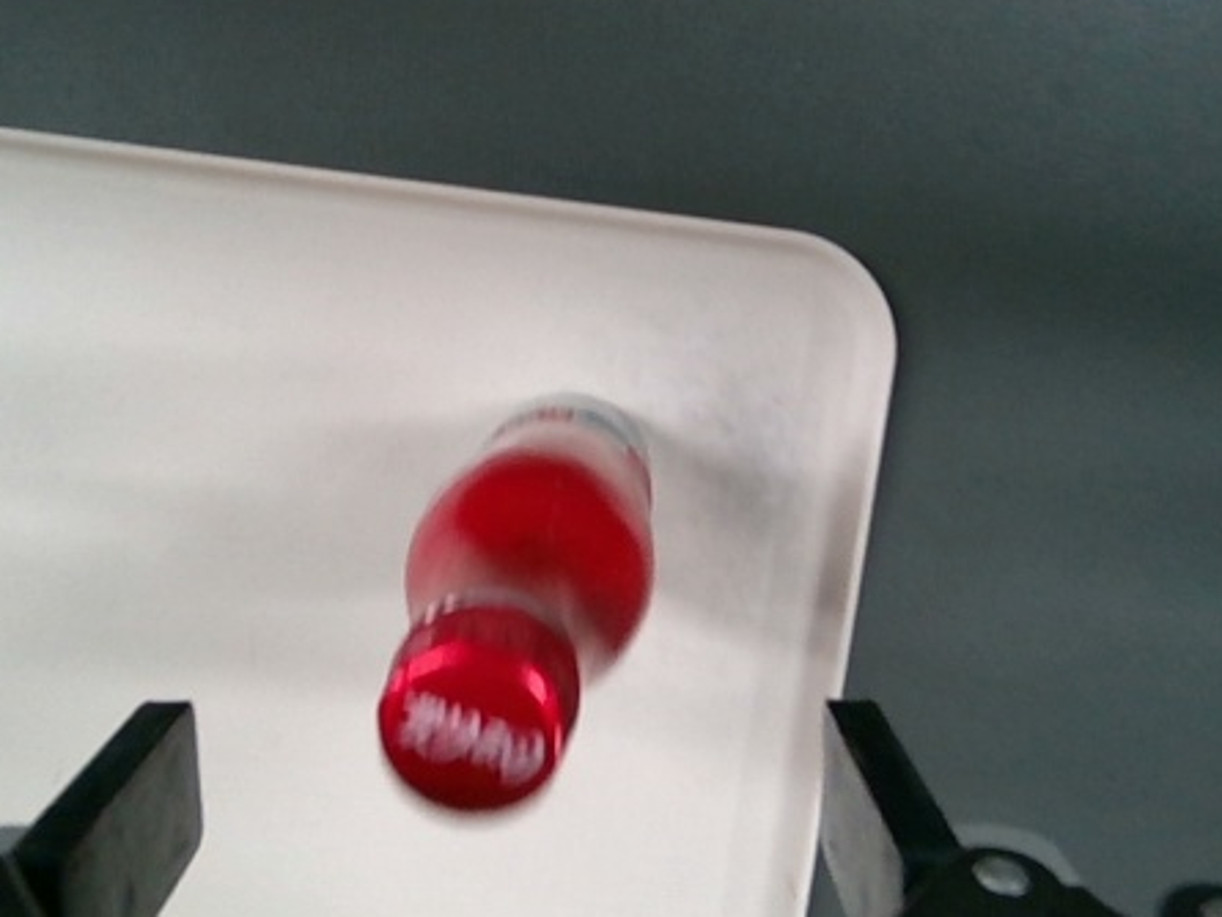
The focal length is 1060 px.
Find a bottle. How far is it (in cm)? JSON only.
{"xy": [531, 561], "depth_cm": 19.0}
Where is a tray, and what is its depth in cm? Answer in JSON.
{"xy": [67, 432], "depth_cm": 33.5}
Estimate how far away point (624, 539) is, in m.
0.211
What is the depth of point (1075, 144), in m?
0.314
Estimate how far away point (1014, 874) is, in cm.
9.3
